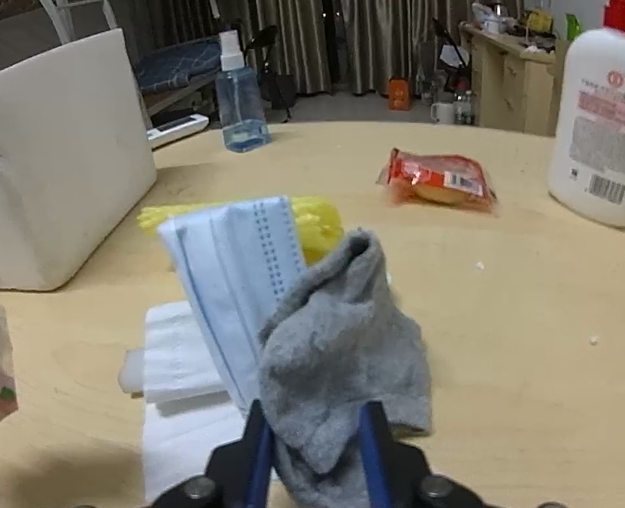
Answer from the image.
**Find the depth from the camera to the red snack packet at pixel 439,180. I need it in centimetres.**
26.1

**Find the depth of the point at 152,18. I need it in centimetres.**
322.0

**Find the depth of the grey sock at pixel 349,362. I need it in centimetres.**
11.9

